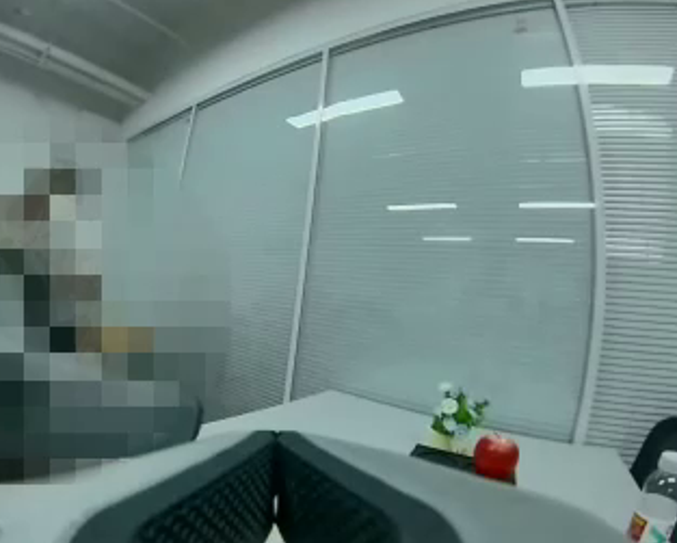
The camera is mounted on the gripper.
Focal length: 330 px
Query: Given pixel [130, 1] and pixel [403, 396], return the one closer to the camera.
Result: Pixel [403, 396].
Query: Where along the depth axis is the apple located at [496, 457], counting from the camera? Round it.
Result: 0.5 m.
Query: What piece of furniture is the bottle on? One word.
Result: Table
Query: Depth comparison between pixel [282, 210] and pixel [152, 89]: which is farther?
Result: Pixel [152, 89].
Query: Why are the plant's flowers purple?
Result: The plant's flowers are not purple; they are white.
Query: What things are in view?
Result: A red apple, a small plant with white flowers, a clear bottle, a white table, chairs, glass panels with blinds and a dark gripper are in view.
